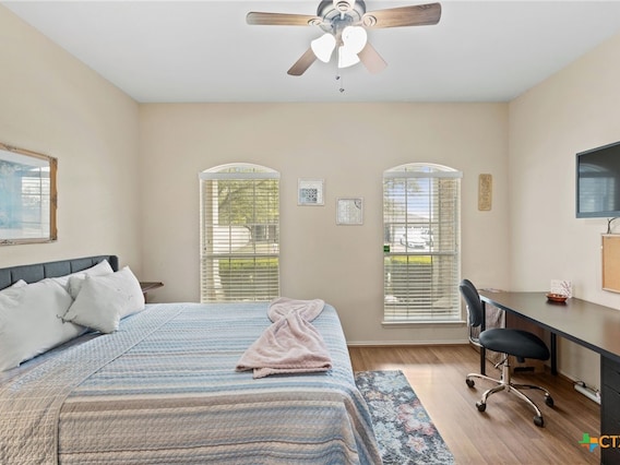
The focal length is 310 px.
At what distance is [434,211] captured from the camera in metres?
3.76

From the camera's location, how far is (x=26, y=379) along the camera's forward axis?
162 cm

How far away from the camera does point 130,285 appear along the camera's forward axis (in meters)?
2.80

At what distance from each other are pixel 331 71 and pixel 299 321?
228 cm

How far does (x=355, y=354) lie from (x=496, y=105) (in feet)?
11.1

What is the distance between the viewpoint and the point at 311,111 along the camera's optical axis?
12.3ft

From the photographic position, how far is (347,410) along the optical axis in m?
1.47

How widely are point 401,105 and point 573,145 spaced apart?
69.9 inches

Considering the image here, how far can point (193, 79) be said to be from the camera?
3.18m

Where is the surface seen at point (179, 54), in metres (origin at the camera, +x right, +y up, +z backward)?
(-1.11, 1.52, -2.73)

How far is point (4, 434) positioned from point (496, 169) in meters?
4.56

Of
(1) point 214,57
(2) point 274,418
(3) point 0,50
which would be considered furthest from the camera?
(1) point 214,57

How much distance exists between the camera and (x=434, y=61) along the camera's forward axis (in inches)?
110

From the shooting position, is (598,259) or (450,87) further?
(450,87)

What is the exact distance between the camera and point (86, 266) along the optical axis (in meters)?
2.88

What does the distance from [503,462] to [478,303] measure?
1112 mm

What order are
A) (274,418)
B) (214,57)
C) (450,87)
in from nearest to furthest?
(274,418), (214,57), (450,87)

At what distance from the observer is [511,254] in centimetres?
369

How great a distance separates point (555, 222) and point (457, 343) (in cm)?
174

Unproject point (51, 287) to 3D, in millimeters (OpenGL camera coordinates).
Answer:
(-1709, -367, -2166)

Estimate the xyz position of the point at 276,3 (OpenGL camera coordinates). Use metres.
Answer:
(-0.22, 1.53, -2.12)

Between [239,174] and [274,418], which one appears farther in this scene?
[239,174]
